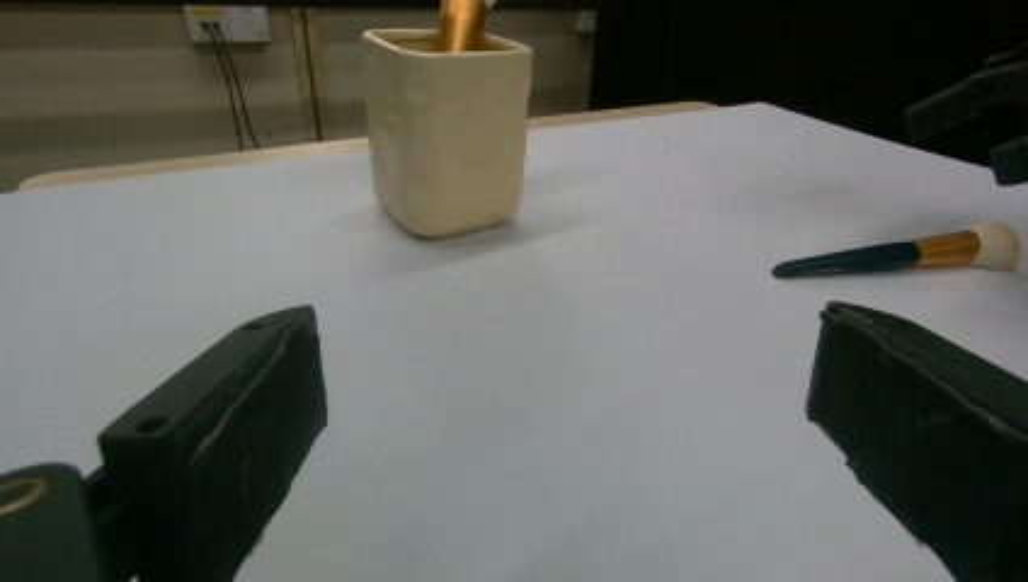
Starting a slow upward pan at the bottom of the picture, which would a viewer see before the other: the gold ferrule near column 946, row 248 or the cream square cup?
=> the gold ferrule
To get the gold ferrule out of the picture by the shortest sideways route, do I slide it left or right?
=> right
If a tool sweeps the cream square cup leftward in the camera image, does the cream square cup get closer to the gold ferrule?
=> no
